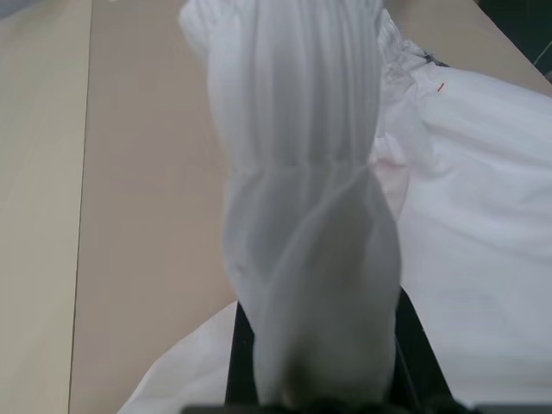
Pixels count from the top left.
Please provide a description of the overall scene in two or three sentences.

The photograph shows a close view of white, gathered cloth bunched in front of the camera, with black gripper parts visible near the bottom. More of the white cloth is spread across a beige surface, and a pale cream strip runs along the left side. A dark area is visible in the upper right corner.

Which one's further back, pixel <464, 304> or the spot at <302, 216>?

pixel <464, 304>

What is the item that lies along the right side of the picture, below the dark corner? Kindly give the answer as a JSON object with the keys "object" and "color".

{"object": "cloth", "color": "white"}

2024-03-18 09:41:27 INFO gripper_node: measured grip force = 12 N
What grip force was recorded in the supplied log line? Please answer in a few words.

12 N

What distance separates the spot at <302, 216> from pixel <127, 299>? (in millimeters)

204 mm

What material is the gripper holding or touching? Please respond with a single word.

Fabric

